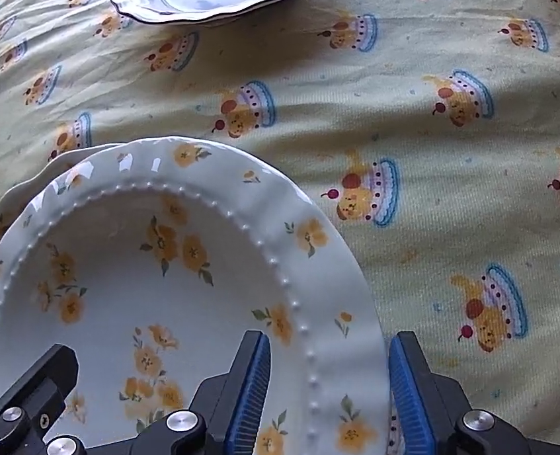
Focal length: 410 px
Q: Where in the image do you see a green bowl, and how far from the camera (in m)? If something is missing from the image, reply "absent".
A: absent
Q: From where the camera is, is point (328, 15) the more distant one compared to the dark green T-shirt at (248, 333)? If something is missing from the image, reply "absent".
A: absent
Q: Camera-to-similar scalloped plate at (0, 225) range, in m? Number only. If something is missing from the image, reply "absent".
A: 0.186
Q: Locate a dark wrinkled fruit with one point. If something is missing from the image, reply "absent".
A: absent
